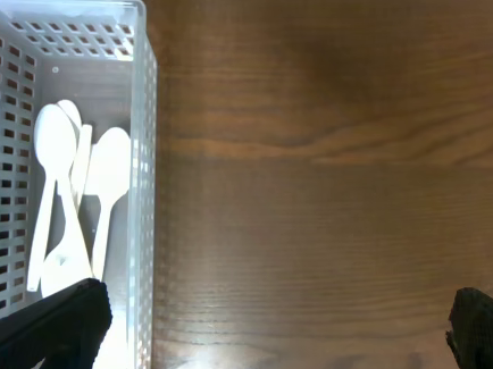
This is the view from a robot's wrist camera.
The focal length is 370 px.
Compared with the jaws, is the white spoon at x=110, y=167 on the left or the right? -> left
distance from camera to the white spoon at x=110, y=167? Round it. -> 33 centimetres
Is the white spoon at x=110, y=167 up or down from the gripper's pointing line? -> down
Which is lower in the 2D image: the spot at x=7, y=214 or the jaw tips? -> the jaw tips
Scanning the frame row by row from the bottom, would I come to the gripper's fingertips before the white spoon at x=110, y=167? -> yes
